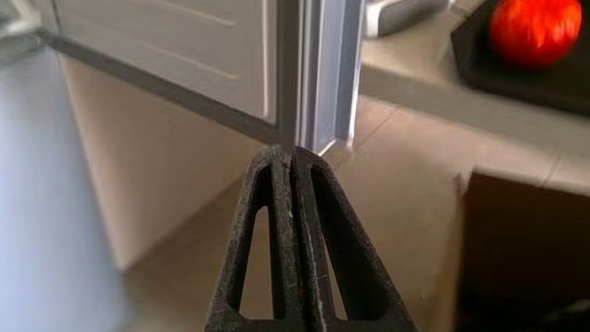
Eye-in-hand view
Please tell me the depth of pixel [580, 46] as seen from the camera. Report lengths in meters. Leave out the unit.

0.611

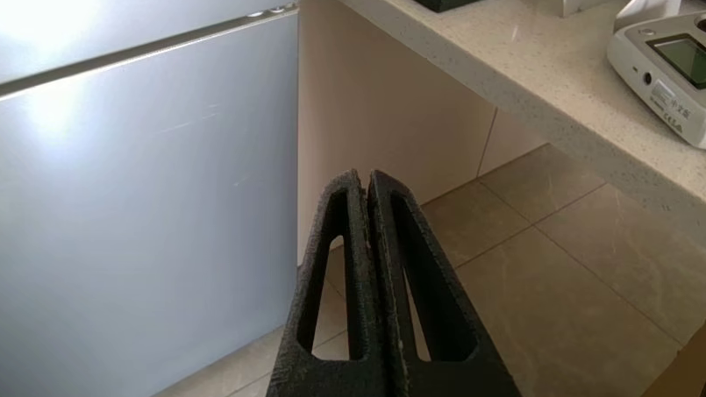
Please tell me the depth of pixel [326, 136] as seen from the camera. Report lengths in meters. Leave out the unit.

1.148

